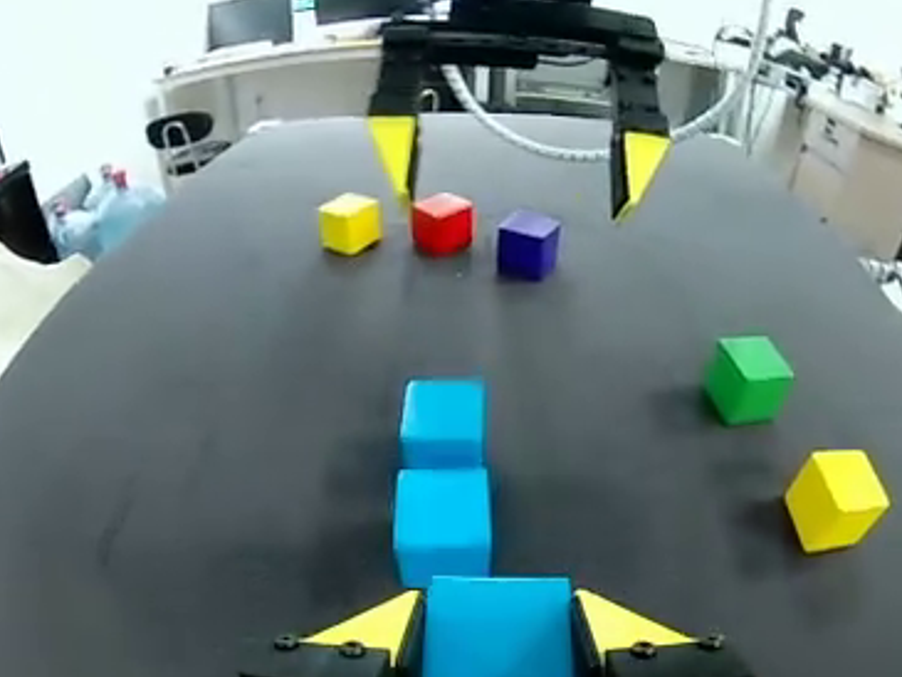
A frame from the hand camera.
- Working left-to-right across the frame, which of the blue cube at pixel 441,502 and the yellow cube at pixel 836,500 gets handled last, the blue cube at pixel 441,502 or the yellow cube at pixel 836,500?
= the yellow cube
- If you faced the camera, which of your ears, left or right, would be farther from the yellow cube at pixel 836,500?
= right
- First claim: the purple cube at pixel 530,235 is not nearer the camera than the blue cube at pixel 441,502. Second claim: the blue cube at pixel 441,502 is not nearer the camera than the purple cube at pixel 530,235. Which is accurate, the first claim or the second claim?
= the first claim
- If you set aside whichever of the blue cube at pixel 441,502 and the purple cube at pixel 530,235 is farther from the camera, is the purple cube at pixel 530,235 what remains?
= no
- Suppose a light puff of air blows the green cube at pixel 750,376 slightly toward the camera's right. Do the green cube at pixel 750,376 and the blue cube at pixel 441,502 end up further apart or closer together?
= further apart
